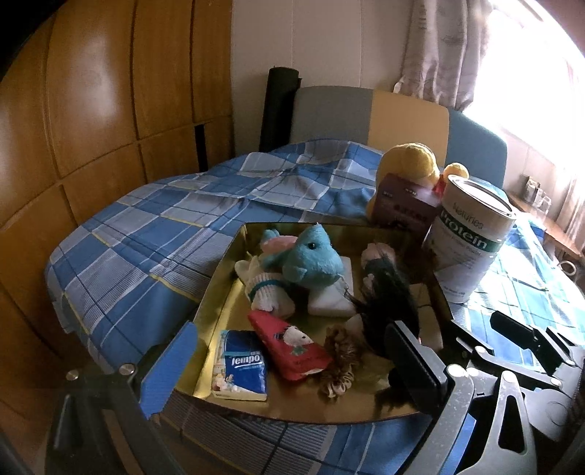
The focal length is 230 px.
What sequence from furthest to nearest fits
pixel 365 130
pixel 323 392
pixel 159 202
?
pixel 365 130 → pixel 159 202 → pixel 323 392

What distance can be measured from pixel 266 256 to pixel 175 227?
27.9cm

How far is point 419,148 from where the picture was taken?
27.8 cm

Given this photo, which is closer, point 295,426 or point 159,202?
point 295,426

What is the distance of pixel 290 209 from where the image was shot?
1.571ft

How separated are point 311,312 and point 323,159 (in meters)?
0.63

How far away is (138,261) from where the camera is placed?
0.36 meters

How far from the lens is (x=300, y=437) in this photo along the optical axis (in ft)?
0.52

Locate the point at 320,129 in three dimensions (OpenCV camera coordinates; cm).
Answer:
(14.2, -59.3, 93.3)

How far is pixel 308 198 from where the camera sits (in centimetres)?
53.4

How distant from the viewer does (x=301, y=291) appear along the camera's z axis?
0.28 m

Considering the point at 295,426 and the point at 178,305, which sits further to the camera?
the point at 178,305

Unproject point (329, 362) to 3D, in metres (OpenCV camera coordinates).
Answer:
(0.039, 0.105, 0.201)

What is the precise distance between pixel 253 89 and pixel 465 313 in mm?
1511

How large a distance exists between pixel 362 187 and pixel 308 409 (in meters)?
0.54

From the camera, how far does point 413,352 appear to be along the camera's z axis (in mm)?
78

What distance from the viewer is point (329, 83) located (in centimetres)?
97.3

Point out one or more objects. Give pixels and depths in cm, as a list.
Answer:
- black hairpiece (387, 295): 18.9 cm
- Tempo tissue pack (244, 364): 19.2 cm
- teal plush (311, 259): 23.8 cm
- gold tray (233, 303): 29.0 cm
- yellow plush (409, 161): 29.8 cm
- red pouch (289, 345): 20.4 cm
